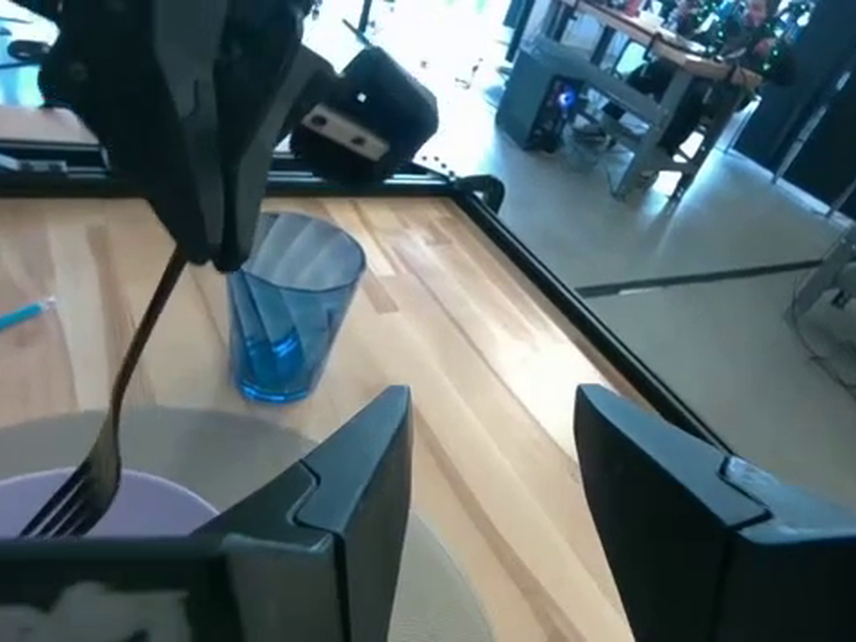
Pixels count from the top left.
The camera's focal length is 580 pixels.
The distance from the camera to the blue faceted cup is 368 mm.
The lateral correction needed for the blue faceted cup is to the left.
